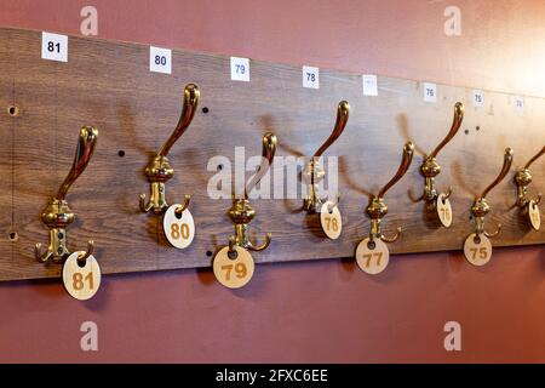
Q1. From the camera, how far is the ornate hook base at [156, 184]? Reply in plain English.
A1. 44.1 inches.

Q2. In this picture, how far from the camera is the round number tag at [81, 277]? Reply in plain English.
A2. 42.0 inches or so.

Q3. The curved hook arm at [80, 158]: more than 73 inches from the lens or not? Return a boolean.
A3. False

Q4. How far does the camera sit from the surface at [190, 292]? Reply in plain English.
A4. Close to 46.0 inches.

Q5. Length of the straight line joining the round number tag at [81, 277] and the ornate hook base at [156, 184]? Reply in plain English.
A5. Looks like 5.2 inches.

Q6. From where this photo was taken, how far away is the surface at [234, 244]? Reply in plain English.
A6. Looks like 46.1 inches.

